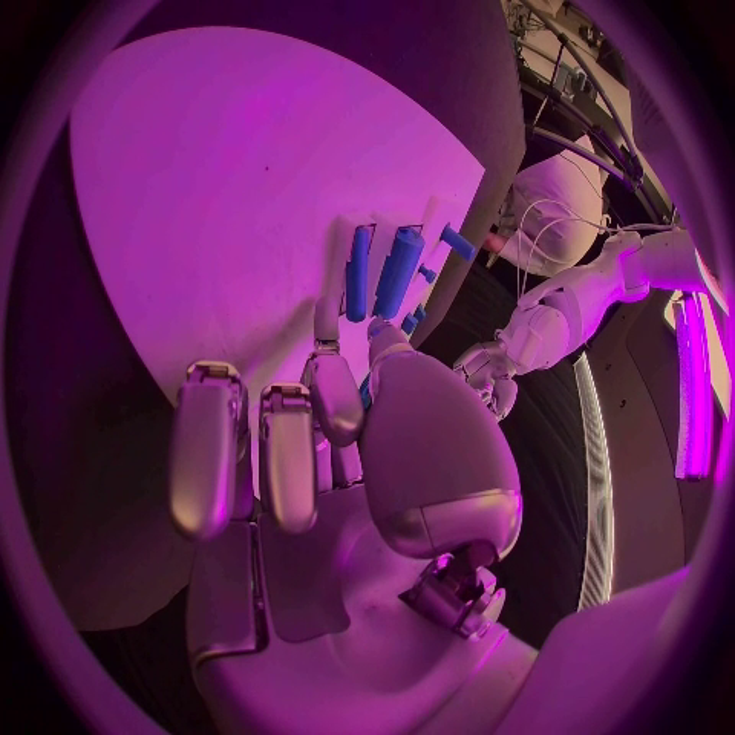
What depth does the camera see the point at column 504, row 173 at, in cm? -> 32.3 centimetres
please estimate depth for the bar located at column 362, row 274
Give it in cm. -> 11.9 centimetres
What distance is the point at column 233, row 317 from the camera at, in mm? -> 88 millimetres
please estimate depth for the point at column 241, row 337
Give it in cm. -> 9.8 centimetres
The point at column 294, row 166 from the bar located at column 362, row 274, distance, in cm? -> 6.3 centimetres
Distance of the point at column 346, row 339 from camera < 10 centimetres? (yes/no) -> No
